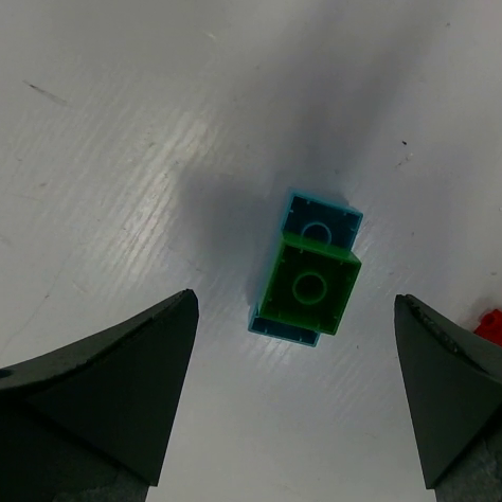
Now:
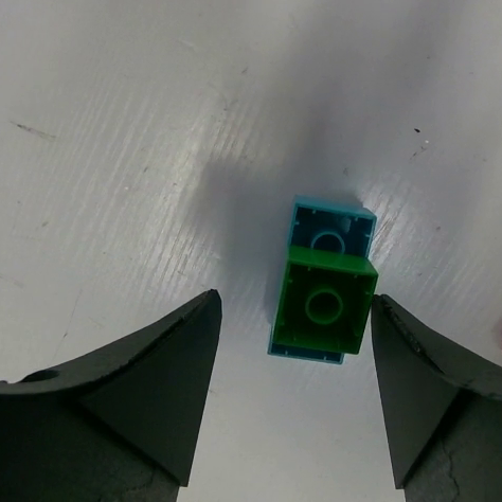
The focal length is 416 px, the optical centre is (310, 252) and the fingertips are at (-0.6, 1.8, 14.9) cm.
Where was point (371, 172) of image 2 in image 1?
[358, 175]
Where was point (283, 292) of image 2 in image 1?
[274, 271]
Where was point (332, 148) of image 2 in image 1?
[327, 149]
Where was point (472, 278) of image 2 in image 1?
[437, 281]
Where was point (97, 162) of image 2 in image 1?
[105, 132]
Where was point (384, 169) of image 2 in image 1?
[371, 175]
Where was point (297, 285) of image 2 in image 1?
[287, 266]
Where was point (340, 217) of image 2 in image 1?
[331, 210]
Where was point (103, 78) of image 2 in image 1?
[123, 54]
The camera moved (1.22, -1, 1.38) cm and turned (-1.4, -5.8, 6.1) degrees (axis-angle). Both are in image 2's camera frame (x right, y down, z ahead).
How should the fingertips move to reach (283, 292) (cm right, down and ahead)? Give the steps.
In image 1: (274, 271)
Lens distortion: small
Without the rotation = (274, 271) rotated by (1.4, 5.8, -6.1) degrees = (318, 262)
Parallax in x = 318 − 283 = 35 px
Pixels from centre = 318 − 310 = 8 px
Depth = (focal length × move right − pixels from centre × move ahead) ÷ parallax = (416 × 1.22 − 8 × 1.38) ÷ 35 = (507.52 − 11.04) ÷ 35 = 496.48 ÷ 35 = 14.2 cm
Right of the camera = (x − centre x) × depth ÷ focal length = (283 − 310) × 14.2 ÷ 416 = -0.9 cm
Down from the camera = (y − centre y) × depth ÷ focal length = (292 − 252) × 14.2 ÷ 416 = 1.4 cm
Offset = (right, down, depth) − fingertips = (-0.9, 1.4, 14.2) − (-0.6, 1.8, 14.9) = (-0.3, -0.4, -0.7) cm
Would the fingertips close on that exact spot? yes
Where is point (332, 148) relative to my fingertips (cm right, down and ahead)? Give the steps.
In image 1: (327, 149)
Lens distortion: small
Without the rotation = (327, 149) rotated by (1.4, 5.8, -6.1) degrees = (358, 134)
Parallax in x = 358 − 332 = 26 px
Pixels from centre = 358 − 310 = 48 px
Depth = (focal length × move right − pixels from centre × move ahead) ÷ parallax = (416 × 1.22 − 48 × 1.38) ÷ 26 = (507.52 − 66.24) ÷ 26 = 441.28 ÷ 26 = 17.0 cm
Right of the camera = (x − centre x) × depth ÷ focal length = (332 − 310) × 17.0 ÷ 416 = 0.9 cm
Down from the camera = (y − centre y) × depth ÷ focal length = (148 − 252) × 17.0 ÷ 416 = -4.2 cm
Offset = (right, down, depth) − fingertips = (0.9, -4.2, 17.0) − (-0.6, 1.8, 14.9) = (1.5, -6.0, 2.1) cm
Would the fingertips close on that exact spot? no
